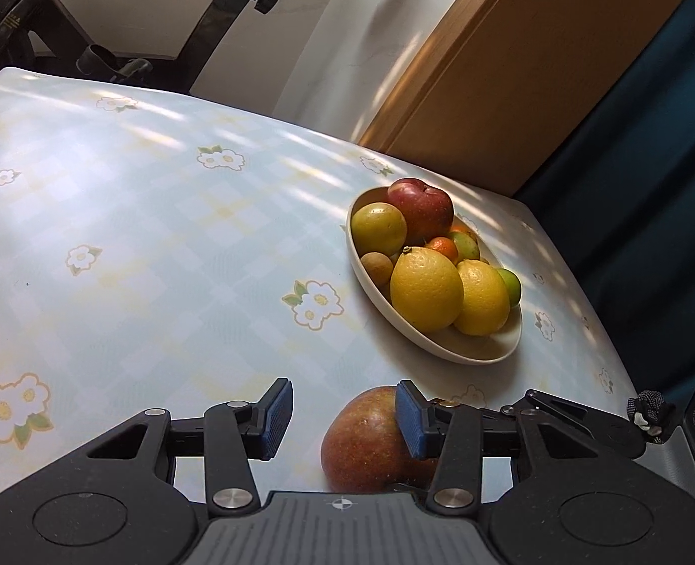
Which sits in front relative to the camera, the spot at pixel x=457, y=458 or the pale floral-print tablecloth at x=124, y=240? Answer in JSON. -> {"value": "spot at pixel x=457, y=458"}
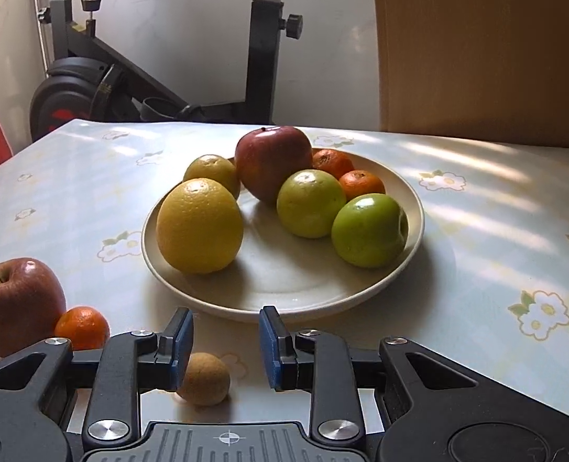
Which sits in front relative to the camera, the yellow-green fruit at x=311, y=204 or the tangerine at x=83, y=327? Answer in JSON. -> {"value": "tangerine"}
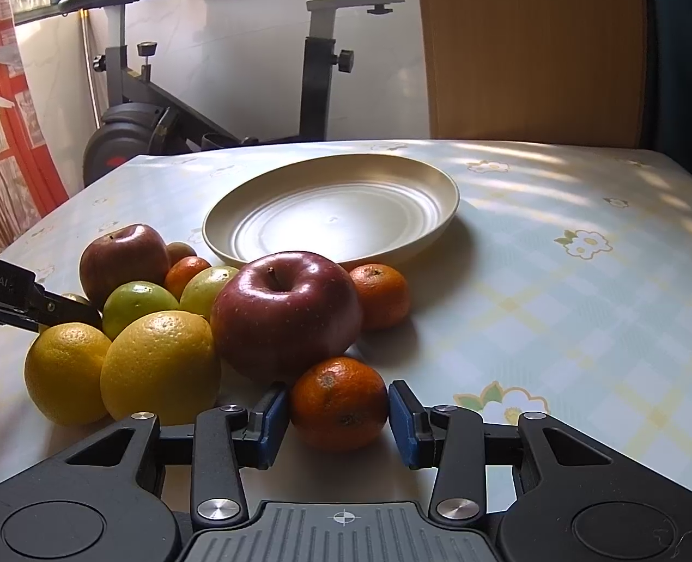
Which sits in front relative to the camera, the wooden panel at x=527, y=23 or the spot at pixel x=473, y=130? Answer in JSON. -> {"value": "wooden panel at x=527, y=23"}
